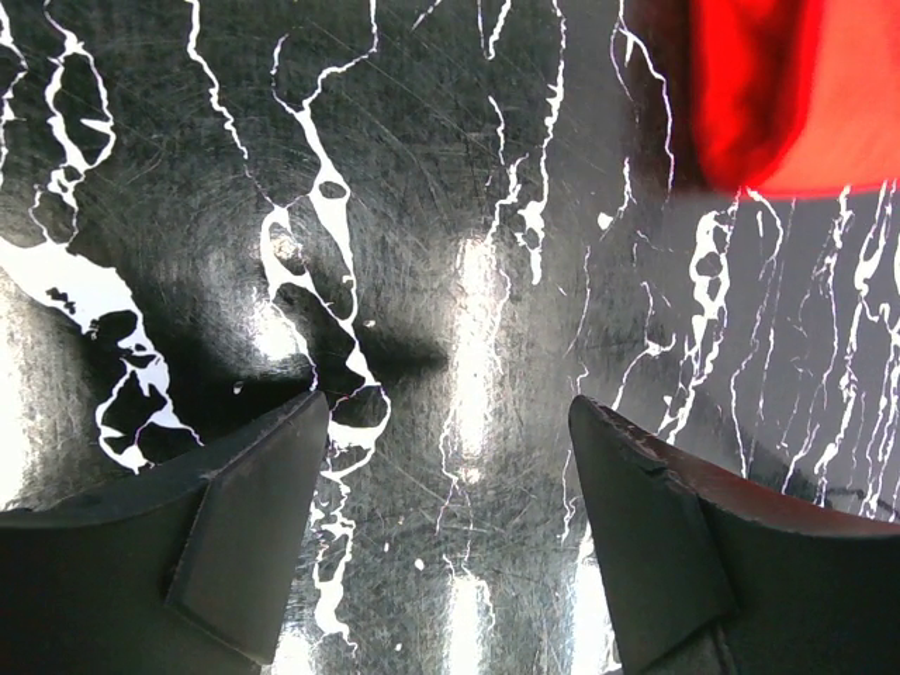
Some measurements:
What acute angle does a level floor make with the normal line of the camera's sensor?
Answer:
59 deg.
